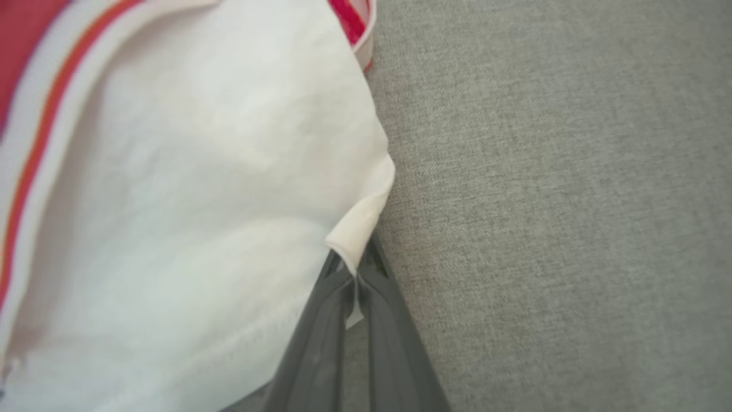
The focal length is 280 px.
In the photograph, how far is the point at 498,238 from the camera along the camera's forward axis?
9.3 centimetres

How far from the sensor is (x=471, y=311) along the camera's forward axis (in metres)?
0.089

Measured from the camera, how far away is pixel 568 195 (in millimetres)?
95

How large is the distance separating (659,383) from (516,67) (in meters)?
0.120

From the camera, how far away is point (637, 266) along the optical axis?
0.293 feet

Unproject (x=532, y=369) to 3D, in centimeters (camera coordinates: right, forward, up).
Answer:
(5.2, 8.5, -4.4)

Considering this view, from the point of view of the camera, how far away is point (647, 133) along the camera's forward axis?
0.099m

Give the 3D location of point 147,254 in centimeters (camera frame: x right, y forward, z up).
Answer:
(-7.4, 9.2, -0.9)

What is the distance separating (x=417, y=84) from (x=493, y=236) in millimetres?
63

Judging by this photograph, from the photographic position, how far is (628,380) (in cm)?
8.3

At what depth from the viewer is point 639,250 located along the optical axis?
0.296 ft

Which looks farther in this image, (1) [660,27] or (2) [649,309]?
(1) [660,27]

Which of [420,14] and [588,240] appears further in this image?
[420,14]

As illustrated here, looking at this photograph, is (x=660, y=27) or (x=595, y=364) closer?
(x=595, y=364)

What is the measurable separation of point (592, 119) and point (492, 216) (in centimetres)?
5.6

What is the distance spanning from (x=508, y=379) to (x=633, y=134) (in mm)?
99

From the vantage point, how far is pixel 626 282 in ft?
0.290

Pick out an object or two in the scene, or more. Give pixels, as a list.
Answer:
- white sleeve (201, 199)
